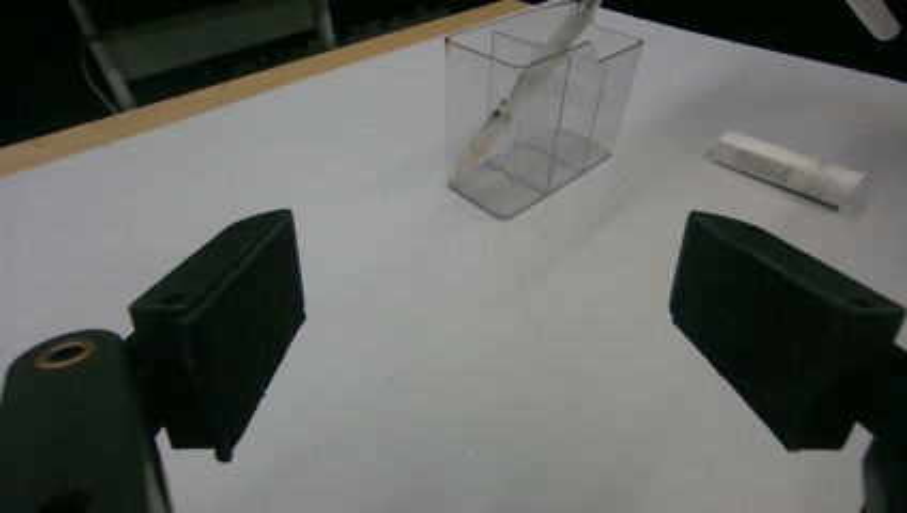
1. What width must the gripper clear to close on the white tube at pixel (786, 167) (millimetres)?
roughly 26 mm
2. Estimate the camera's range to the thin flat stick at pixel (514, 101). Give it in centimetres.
roughly 25.7 cm
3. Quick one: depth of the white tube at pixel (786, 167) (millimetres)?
roughly 322 mm
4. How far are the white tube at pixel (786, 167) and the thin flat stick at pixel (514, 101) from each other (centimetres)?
roughly 21.0 cm
